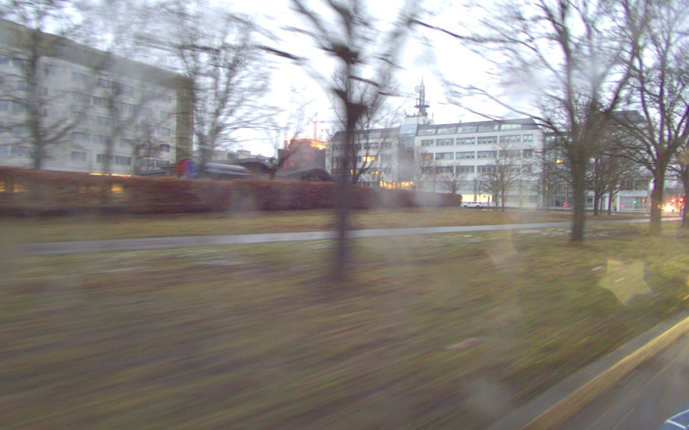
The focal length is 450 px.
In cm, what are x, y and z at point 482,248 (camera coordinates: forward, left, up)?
(1238, -370, -87)

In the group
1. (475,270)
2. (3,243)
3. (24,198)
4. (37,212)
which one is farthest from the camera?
(37,212)

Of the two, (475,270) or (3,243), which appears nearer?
(475,270)

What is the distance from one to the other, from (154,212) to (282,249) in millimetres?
13296

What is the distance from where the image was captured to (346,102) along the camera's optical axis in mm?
6835

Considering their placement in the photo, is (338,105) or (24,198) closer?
(338,105)

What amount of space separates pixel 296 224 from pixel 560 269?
11.0 metres

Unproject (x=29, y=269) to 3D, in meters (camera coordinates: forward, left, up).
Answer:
(7.14, 5.16, -0.86)

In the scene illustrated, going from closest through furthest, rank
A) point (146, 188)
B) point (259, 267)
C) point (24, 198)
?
1. point (259, 267)
2. point (24, 198)
3. point (146, 188)

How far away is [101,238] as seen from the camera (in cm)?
1170

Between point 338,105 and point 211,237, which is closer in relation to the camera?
point 338,105

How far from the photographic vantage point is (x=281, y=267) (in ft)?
27.2

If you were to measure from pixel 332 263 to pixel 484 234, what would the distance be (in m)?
12.0

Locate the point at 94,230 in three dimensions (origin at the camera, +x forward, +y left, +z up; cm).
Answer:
(1292, 739, -43)

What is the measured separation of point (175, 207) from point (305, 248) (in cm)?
1353

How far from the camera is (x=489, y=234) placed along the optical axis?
17638 mm

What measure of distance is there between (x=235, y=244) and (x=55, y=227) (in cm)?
655

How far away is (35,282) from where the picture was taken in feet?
21.0

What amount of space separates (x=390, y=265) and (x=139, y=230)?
8524 millimetres

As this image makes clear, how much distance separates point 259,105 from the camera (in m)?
27.3

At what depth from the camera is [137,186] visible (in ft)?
66.3

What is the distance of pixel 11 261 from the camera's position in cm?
760

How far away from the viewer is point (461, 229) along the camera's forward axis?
19365 mm
